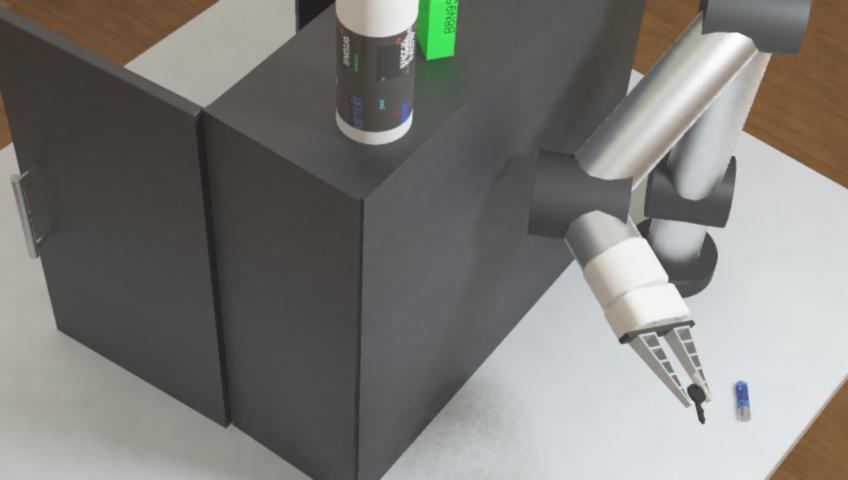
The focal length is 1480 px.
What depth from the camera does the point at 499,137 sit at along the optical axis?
1.446 meters

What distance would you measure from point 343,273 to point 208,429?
0.436 metres

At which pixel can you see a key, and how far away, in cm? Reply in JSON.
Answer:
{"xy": [698, 398], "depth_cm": 139.9}

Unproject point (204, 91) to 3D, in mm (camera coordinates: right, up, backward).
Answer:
(-305, 206, -2049)

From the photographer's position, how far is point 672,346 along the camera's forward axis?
1434 mm

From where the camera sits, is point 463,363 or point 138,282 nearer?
point 138,282

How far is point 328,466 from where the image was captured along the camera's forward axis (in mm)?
1609

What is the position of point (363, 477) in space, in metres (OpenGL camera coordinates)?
(-0.066, -0.258, -1.606)

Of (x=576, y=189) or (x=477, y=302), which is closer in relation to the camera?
(x=576, y=189)

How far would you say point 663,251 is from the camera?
1.818m

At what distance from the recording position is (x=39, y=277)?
1824 mm

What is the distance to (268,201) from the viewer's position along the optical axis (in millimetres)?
1340

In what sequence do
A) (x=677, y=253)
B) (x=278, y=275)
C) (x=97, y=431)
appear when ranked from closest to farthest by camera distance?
(x=278, y=275) → (x=97, y=431) → (x=677, y=253)

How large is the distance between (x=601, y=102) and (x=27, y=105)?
625 millimetres

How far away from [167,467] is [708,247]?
72.0 centimetres

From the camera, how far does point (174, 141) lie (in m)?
1.353

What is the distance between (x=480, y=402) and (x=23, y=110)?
62.3cm

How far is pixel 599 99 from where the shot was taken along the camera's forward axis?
164.9 centimetres
